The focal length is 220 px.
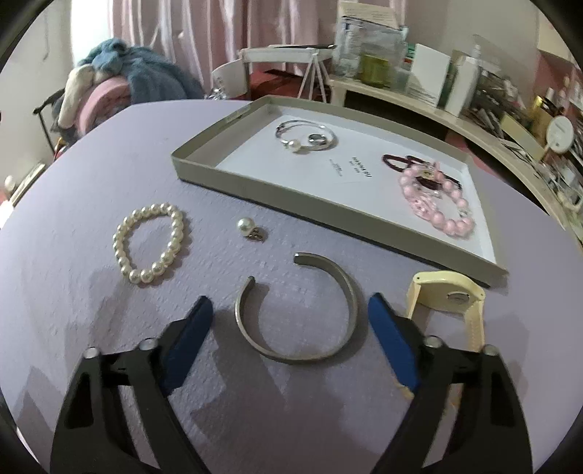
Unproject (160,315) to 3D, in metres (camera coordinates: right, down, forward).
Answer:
(-0.079, 0.047, 0.114)

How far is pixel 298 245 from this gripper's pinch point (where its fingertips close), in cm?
3.7

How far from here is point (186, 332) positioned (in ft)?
0.259

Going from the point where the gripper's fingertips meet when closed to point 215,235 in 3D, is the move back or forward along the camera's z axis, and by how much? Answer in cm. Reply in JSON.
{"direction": "forward", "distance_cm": 2.3}

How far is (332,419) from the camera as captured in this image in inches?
3.28

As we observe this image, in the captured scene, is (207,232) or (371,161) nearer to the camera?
(207,232)

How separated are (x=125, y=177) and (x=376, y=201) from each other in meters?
0.265

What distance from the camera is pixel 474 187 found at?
193 millimetres

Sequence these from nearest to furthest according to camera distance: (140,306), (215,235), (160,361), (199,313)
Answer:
(160,361)
(199,313)
(140,306)
(215,235)

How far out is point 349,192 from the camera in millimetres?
183

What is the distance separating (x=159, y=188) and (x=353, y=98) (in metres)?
0.592

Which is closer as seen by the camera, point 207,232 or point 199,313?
point 199,313

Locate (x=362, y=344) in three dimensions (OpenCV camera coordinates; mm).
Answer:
(39, 59, 109)

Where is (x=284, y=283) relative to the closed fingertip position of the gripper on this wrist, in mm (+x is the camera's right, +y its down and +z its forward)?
(-5, -9, 3)

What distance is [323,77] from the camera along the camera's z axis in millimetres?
487

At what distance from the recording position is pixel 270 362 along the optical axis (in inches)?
4.04

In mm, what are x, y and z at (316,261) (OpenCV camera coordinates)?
(16, 15, 139)

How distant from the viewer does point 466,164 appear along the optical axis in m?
0.217

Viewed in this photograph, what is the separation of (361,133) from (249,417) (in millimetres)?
304

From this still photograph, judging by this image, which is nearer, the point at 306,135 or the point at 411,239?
the point at 411,239

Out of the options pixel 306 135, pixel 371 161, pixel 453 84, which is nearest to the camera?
pixel 371 161

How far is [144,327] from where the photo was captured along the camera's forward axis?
0.107 metres

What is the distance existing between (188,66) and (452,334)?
4.384 ft

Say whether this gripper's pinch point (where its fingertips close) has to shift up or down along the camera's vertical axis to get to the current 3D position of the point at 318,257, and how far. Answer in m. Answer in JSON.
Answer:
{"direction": "up", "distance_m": 0.024}

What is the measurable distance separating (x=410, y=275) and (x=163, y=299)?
0.162 m

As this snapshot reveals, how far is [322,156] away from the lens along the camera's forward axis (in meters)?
0.217
